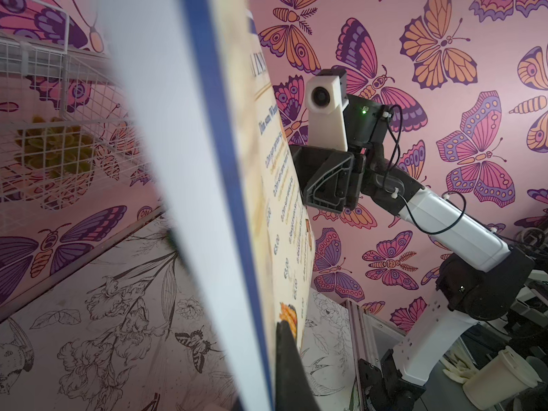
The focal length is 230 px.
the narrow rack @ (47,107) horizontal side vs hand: left
